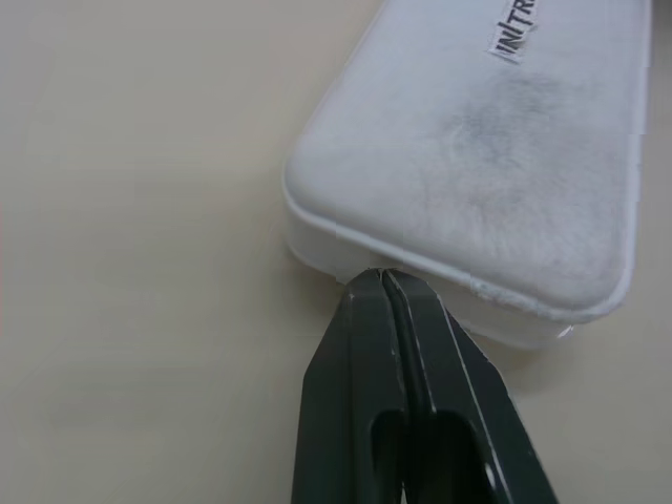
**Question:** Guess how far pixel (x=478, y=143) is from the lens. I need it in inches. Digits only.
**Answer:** 4.2

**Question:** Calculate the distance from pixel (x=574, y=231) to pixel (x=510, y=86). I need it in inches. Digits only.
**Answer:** 1.9

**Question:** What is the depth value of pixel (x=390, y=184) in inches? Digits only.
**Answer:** 3.9

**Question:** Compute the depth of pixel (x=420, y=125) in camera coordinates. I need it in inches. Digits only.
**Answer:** 4.2

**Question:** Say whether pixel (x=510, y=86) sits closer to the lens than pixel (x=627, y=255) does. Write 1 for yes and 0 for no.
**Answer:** 0

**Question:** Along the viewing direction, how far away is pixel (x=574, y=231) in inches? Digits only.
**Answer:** 3.7

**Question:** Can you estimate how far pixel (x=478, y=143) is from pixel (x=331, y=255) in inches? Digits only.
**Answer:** 1.9

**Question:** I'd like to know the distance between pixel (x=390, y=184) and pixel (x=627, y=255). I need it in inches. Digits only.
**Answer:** 2.2

